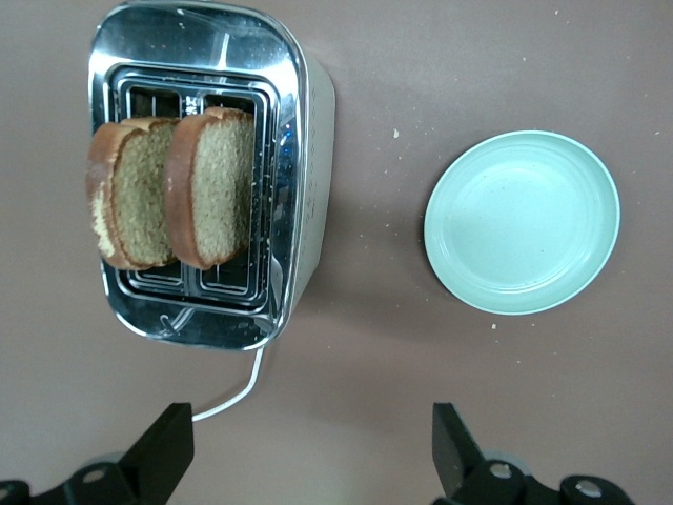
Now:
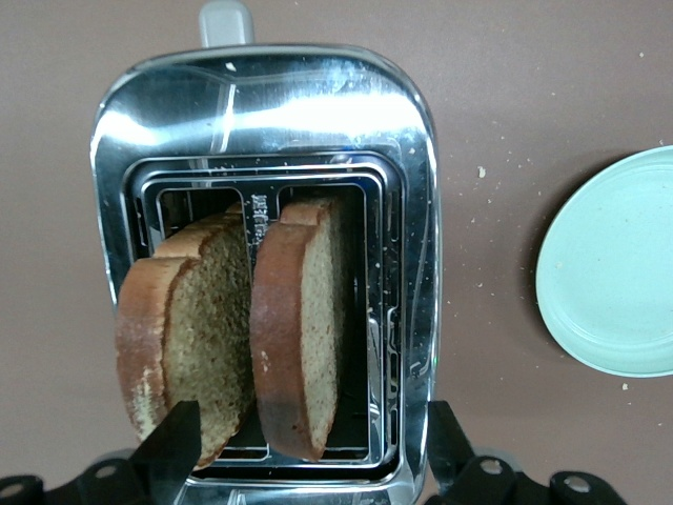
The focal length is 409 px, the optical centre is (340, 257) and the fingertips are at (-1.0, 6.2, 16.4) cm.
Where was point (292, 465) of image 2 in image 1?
[197, 295]
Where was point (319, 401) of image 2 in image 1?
[209, 231]
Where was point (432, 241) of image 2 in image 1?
[295, 141]
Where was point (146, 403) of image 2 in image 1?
[100, 203]
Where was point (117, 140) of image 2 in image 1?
[106, 48]
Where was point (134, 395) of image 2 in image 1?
[93, 198]
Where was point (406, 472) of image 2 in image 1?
[270, 309]
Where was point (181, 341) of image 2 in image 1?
[127, 175]
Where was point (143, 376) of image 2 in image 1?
[100, 186]
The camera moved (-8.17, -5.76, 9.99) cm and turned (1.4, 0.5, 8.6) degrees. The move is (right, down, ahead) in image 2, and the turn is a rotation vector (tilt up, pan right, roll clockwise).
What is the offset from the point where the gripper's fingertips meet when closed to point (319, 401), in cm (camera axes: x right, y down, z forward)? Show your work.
Match in image 1: (209, 231)
Lens distortion: small
Corrected for the turn = (209, 231) rotated by (-1.4, -0.5, -8.6) degrees = (203, 261)
Disparity in y = 261 − 401 = -140 px
Pixels from centre = 261 − 257 = 4 px
Depth = (focal length × move down − pixels from centre × move ahead) ÷ disparity = (409 × (-5.76) − 4 × 9.99) ÷ (-140) = (-2355.84 − 39.96) ÷ (-140) = -2395.8 ÷ (-140) = 17.1 cm
Right of the camera = (x − centre x) × depth ÷ focal length = (319 − 340) × 17.1 ÷ 409 = -0.9 cm
Down from the camera = (y − centre y) × depth ÷ focal length = (401 − 257) × 17.1 ÷ 409 = 6.0 cm
Offset = (right, down, depth) − fingertips = (-0.9, 6.0, 17.1) − (-1.0, 6.2, 16.4) = (0.1, -0.2, 0.7) cm
Is that point where the fingertips would close? maybe
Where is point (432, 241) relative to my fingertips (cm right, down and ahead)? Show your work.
Match in image 1: (295, 141)
Lens distortion: small
Corrected for the turn = (295, 141) rotated by (-1.4, -0.5, -8.6) degrees = (276, 160)
Disparity in x = 276 − 432 = -156 px
Pixels from centre = 276 − 340 = -64 px
Depth = (focal length × move right − pixels from centre × move ahead) ÷ disparity = (409 × (-8.17) − (-64) × 9.99) ÷ (-156) = (-3341.53 − (-639.36)) ÷ (-156) = -2702.17 ÷ (-156) = 17.3 cm
Right of the camera = (x − centre x) × depth ÷ focal length = (432 − 340) × 17.3 ÷ 409 = 3.9 cm
Down from the camera = (y − centre y) × depth ÷ focal length = (241 − 257) × 17.3 ÷ 409 = -0.7 cm
Offset = (right, down, depth) − fingertips = (3.9, -0.7, 17.3) − (-1.0, 6.2, 16.4) = (4.9, -6.9, 0.9) cm
Is that point where the fingertips would close? no
